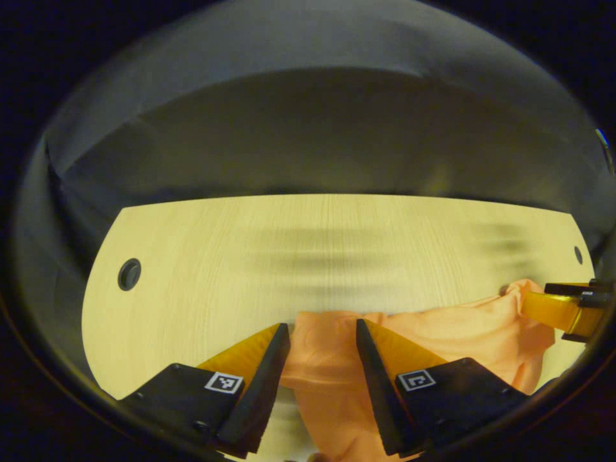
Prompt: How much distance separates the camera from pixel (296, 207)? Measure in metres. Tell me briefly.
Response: 0.301 m from the camera.

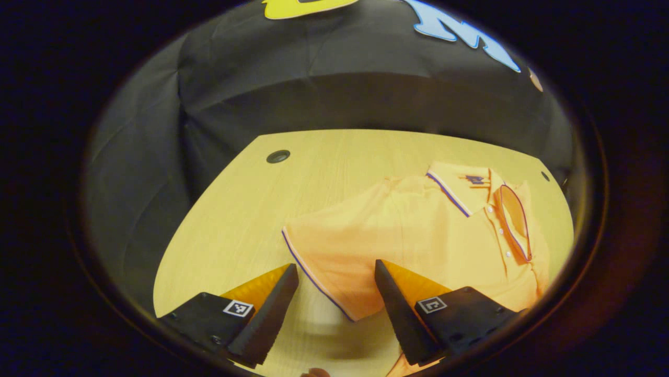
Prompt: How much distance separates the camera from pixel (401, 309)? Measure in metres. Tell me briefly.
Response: 0.068 m from the camera.

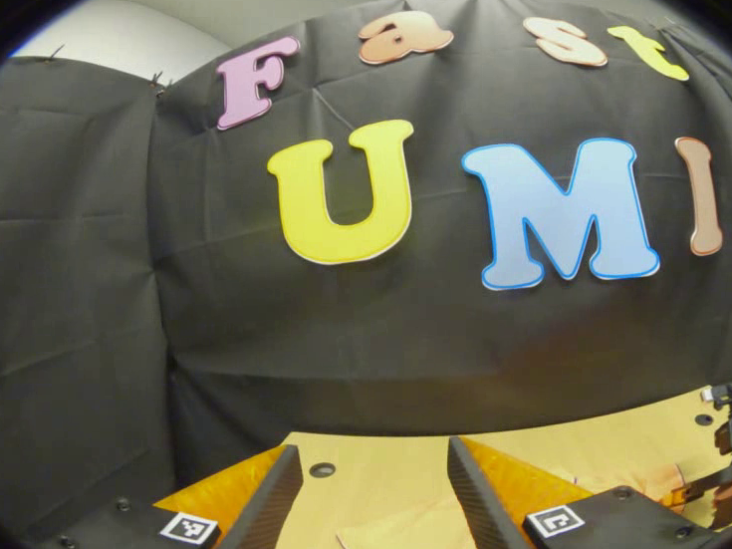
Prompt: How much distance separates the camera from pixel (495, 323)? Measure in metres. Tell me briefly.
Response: 0.435 m from the camera.

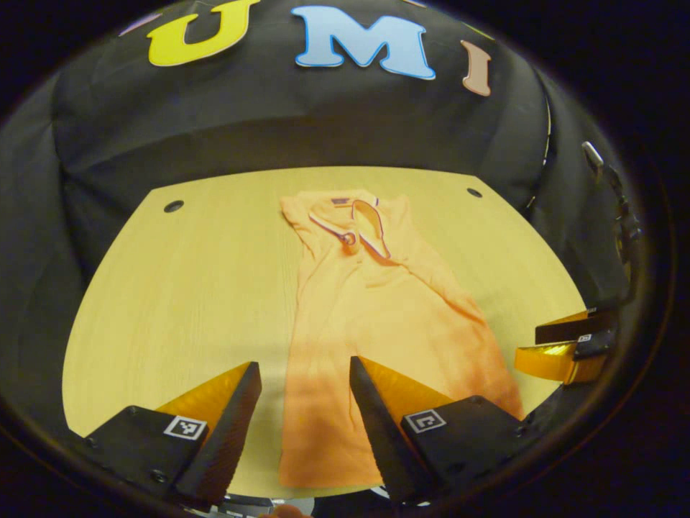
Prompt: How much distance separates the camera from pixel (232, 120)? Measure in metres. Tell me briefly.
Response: 0.448 m from the camera.

